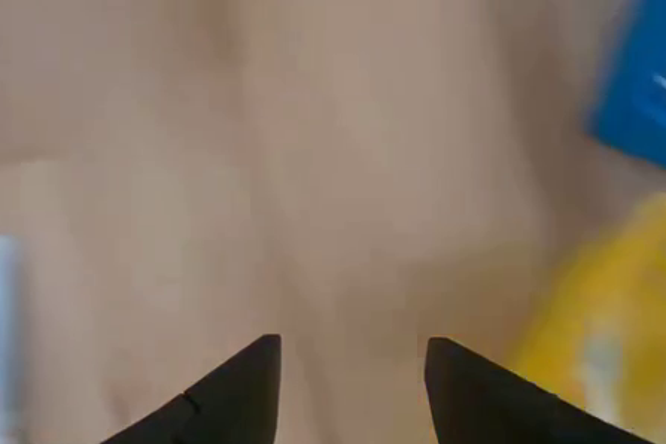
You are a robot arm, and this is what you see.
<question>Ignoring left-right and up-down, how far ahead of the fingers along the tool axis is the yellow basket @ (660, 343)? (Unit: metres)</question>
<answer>0.089 m</answer>
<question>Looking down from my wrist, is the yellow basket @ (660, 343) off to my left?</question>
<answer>No</answer>
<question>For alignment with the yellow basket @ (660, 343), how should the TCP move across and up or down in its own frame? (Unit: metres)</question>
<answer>0.138 m to the right, then 0.047 m down</answer>
